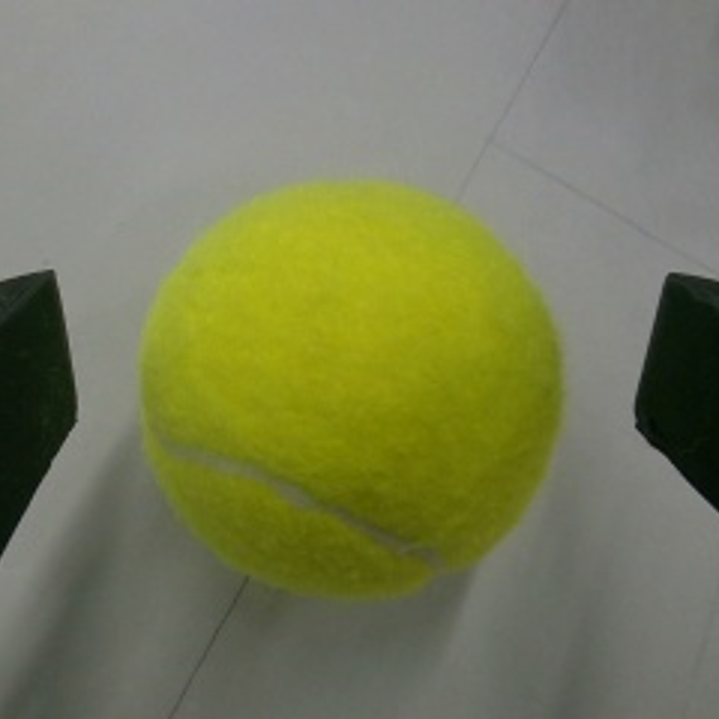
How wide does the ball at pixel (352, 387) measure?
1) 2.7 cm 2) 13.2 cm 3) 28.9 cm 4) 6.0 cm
4
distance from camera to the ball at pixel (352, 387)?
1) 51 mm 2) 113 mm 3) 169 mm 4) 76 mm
4
